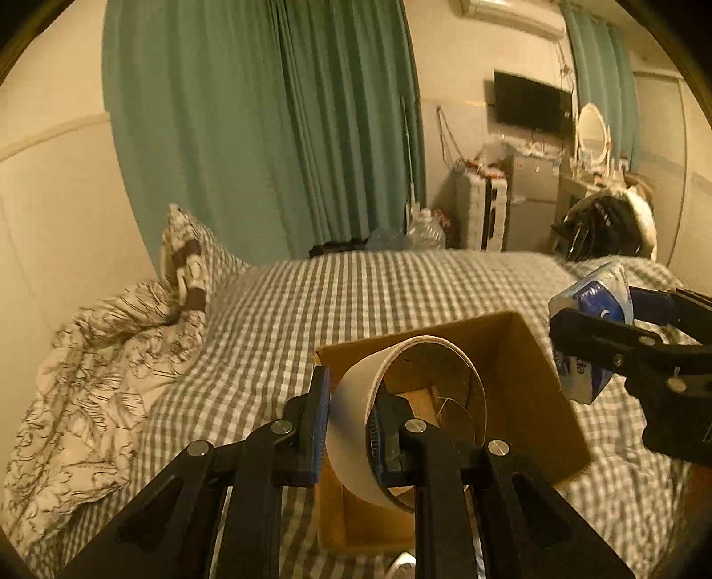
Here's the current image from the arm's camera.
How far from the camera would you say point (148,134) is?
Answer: Roughly 52.0 cm.
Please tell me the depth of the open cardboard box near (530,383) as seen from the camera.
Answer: Roughly 22.3 cm.
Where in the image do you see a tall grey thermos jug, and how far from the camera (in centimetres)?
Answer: I can't tell, because I don't see any tall grey thermos jug.
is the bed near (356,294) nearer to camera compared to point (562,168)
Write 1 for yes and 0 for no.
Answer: 1
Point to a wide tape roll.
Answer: (356,414)
